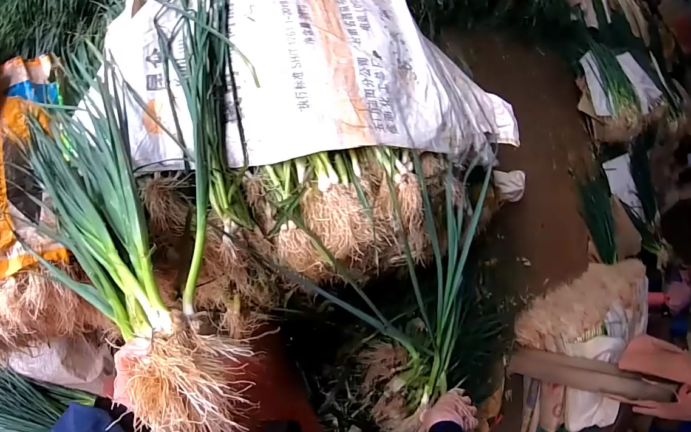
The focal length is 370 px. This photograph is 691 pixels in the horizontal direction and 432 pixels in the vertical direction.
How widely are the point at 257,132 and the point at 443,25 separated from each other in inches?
63.69

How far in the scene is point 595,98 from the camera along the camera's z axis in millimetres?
2274

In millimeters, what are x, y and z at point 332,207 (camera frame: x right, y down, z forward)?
(-19, -12, 556)

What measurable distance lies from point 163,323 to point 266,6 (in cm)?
57.8

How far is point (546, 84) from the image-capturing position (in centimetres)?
214.7

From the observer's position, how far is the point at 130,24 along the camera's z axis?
1.874 feet

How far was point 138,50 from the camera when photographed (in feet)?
1.86

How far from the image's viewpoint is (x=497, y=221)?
1.72 m

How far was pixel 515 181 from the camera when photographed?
5.001 feet

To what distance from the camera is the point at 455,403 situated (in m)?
0.53

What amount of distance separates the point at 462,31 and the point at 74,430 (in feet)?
7.42

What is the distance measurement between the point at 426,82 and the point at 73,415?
2.460ft

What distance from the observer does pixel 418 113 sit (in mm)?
649

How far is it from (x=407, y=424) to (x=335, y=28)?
0.74m

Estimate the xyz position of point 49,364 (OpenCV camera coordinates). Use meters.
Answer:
(-0.879, 0.478, 0.814)

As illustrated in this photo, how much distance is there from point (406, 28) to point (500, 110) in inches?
14.92

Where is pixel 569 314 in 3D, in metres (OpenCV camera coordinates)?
(1.096, 0.445, 1.495)

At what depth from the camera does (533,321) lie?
168.9cm
